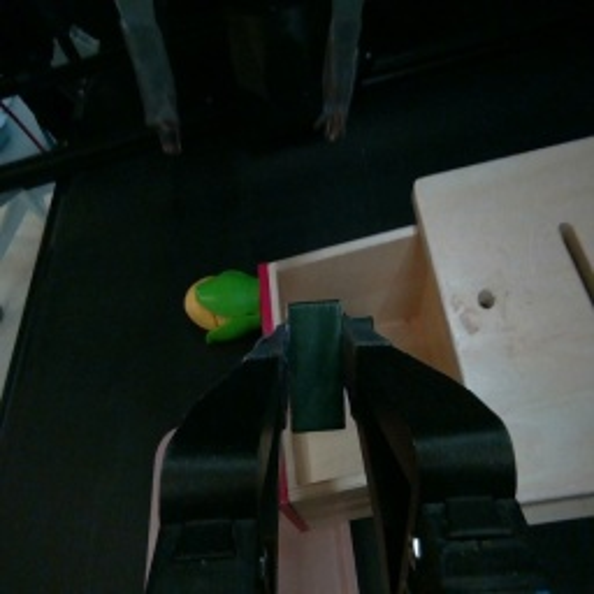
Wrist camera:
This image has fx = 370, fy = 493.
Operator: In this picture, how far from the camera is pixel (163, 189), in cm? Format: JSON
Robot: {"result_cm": 46.7}
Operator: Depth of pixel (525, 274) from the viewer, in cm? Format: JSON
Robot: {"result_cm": 21.1}
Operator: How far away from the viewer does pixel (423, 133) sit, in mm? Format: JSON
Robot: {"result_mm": 441}
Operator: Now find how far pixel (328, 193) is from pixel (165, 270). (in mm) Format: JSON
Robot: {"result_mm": 195}
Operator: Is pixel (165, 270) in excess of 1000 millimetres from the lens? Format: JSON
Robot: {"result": false}
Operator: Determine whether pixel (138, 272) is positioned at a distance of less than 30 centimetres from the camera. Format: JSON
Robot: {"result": false}
